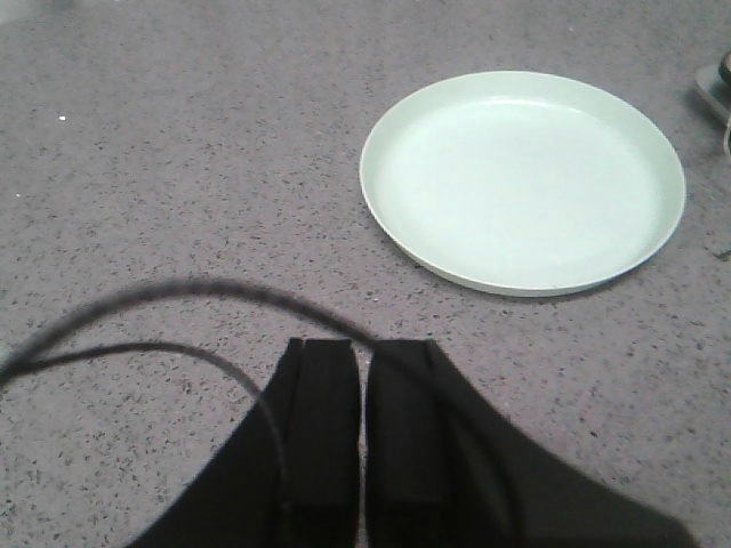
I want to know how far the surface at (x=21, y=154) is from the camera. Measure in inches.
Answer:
16.1 inches
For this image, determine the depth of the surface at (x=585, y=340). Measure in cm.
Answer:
27.9 centimeters
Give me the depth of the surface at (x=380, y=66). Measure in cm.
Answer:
45.2 centimeters
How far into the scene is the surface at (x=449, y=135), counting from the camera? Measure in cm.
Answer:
38.4 centimeters
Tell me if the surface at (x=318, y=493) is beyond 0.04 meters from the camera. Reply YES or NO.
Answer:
YES
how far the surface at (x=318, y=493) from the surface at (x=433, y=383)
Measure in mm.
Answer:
30 millimeters
